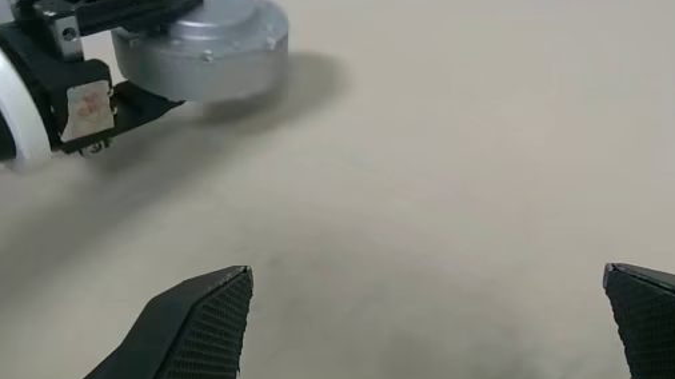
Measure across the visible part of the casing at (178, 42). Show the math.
Actual size ≈ 8.2 cm
Endpoints: (112, 42), (287, 42)
Size in pixels = 287 − 112 = 175 px
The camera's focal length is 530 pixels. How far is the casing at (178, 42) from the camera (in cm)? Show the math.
Distance from the camera = focal length × actual size / size in pixels = 530 × 8.2 / 175 = 24.8 cm
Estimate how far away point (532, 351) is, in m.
0.170
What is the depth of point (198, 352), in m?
0.075
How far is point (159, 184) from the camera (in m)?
0.277
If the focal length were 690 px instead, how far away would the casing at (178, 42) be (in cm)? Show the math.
Distance from the camera = focal length × actual size / size in pixels = 690 × 8.2 / 175 = 32.3 cm
